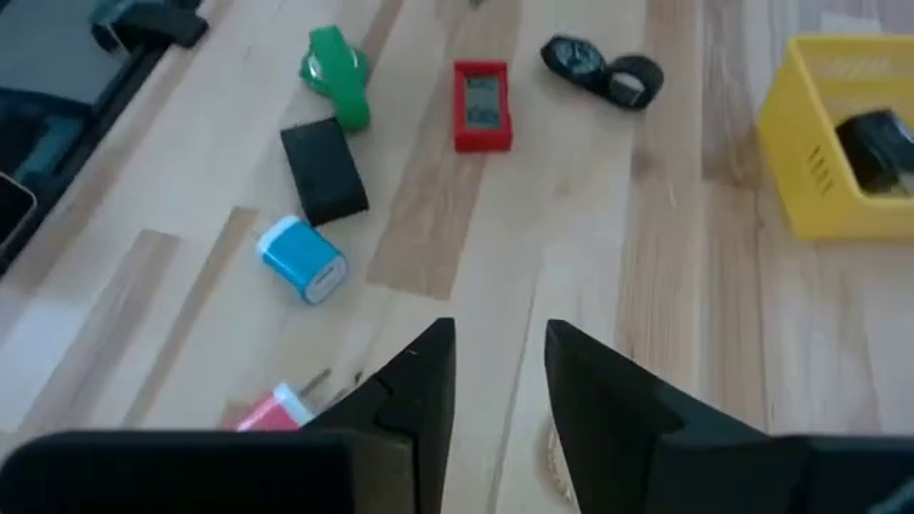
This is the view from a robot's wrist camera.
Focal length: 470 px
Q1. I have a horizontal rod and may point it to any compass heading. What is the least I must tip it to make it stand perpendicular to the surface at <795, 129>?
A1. 15 degrees

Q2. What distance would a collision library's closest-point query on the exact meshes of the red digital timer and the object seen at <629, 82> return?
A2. 1in

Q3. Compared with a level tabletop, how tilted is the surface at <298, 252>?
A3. 5 degrees

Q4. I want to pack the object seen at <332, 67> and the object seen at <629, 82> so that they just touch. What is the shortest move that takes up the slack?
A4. 5in

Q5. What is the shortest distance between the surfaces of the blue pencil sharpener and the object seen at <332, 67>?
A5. 3in

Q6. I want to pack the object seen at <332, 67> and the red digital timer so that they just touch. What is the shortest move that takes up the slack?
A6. 2in

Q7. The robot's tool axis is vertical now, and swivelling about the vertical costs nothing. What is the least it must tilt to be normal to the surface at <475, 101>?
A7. 3 degrees

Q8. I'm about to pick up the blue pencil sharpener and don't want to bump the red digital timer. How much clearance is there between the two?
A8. 4in

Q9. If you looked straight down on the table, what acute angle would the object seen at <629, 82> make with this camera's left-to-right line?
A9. 38 degrees

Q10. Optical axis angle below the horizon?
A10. 64 degrees

